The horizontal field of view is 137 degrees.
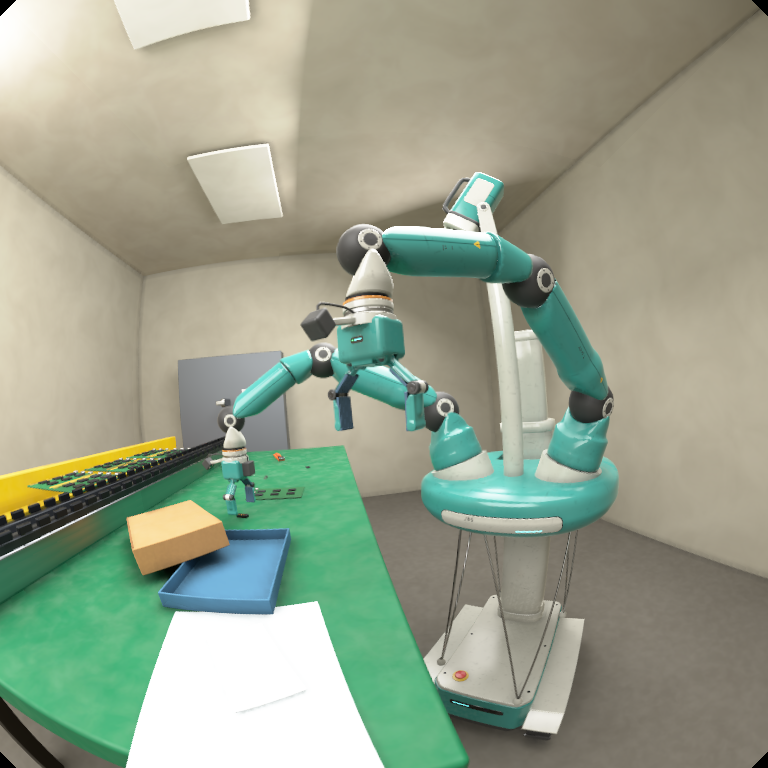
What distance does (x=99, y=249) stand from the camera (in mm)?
1980

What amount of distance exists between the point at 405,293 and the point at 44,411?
358.3cm

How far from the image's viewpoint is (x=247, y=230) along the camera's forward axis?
2.534 m

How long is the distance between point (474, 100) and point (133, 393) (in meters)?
3.932

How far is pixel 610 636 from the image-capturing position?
0.765 meters

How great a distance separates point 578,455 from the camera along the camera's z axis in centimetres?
57.9

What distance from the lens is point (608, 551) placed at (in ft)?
4.592

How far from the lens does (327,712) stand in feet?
0.591

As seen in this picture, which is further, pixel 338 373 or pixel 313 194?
pixel 313 194

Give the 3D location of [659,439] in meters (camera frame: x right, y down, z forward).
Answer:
(1.631, 0.329, 1.383)

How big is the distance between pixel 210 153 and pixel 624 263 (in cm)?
269.3

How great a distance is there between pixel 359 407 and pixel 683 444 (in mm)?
2811

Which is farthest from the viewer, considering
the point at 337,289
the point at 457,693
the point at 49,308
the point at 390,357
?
the point at 337,289

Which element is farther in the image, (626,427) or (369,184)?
(369,184)

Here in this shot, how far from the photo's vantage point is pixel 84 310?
187.7 centimetres

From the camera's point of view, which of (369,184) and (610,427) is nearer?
(610,427)

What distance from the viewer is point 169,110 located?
99.0cm

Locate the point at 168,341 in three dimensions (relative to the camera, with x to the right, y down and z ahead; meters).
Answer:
(-2.355, -0.465, 2.935)

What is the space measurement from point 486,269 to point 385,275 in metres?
0.165

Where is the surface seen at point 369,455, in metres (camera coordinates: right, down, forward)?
(-0.150, 0.739, 3.254)

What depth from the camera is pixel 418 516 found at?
255.2 cm

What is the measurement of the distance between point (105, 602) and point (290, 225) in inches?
116.14

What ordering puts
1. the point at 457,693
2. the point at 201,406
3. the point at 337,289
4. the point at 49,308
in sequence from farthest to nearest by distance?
1. the point at 337,289
2. the point at 201,406
3. the point at 49,308
4. the point at 457,693
